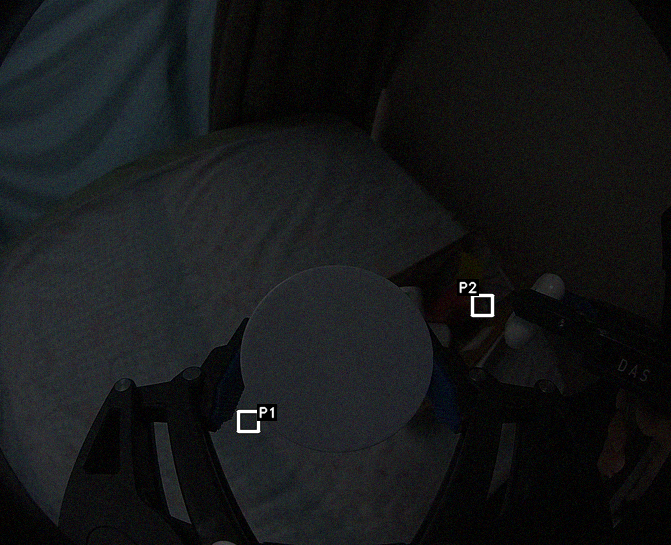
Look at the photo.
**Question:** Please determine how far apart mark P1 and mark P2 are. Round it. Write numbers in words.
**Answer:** forty-three centimetres

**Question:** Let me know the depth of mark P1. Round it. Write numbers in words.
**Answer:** twenty-nine centimetres

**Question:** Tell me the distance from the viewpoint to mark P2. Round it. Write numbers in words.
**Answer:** forty-one centimetres

